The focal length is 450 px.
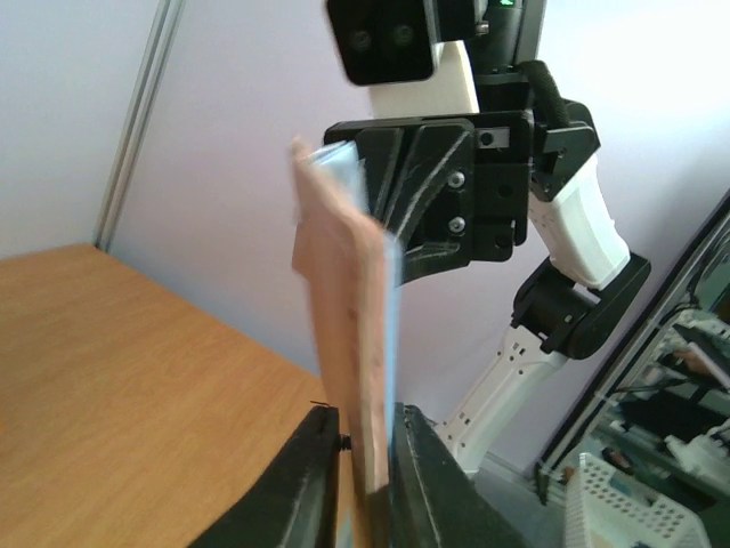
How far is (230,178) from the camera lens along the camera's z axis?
2.831ft

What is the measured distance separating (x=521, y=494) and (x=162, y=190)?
902 mm

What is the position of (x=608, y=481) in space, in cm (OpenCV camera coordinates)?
(46.9, 39.9, 83.9)

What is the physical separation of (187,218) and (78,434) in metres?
0.48

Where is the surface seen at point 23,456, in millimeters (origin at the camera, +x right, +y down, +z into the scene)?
(-365, 200, 478)

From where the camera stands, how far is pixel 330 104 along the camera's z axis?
0.79m

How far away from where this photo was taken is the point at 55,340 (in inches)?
25.29

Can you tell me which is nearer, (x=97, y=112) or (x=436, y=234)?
(x=436, y=234)

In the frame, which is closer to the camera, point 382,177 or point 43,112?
point 382,177

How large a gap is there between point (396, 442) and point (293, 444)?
0.02m

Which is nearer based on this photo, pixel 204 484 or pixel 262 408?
pixel 204 484

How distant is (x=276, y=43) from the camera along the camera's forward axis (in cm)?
78.9

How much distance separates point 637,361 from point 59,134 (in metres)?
1.04

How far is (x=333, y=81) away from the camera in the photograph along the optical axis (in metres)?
0.78

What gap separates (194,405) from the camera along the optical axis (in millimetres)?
651

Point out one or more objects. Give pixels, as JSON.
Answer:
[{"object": "card holder", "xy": [342, 320]}]

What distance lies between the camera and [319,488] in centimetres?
6.7

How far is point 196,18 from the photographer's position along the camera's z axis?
807 millimetres
